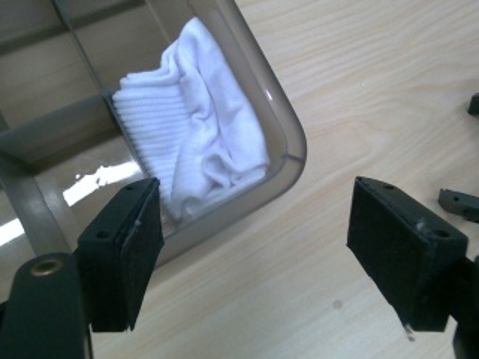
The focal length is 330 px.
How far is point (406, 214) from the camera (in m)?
0.077
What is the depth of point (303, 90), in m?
0.237
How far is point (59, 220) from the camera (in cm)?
19.1
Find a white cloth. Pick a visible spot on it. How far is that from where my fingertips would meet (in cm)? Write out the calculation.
Where the fingertips would meet: pixel (252, 201), depth ≈ 11.4 cm
White cloth: pixel (183, 108), depth ≈ 16.6 cm
Ahead = object depth - fingertip depth = 16.6 - 11.4 = 5.2 cm
Right of the fingertips ≈ -3.1 cm
Down from the fingertips ≈ -4.4 cm
Total distance = √(ahead² + right² + down²) = √(5.2² + (-3.1)² + (-4.4)²) = 7.5 cm
